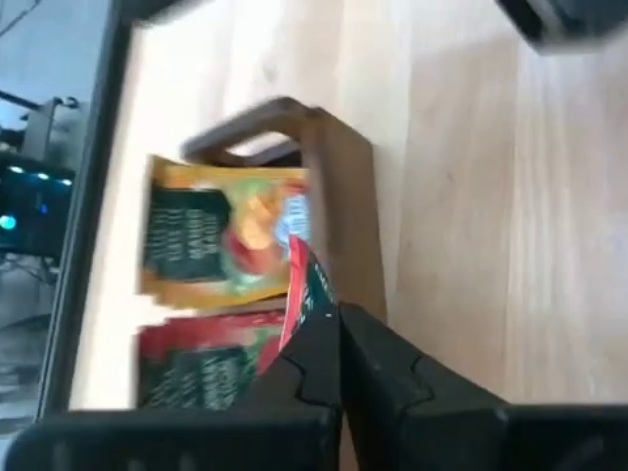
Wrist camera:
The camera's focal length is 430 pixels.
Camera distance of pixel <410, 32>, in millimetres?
217
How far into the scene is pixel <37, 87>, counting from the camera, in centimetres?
301.8
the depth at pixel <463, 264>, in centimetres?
18.0
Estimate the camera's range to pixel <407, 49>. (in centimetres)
21.5
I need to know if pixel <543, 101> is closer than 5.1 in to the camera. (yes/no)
No
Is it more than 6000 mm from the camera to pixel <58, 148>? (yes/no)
No
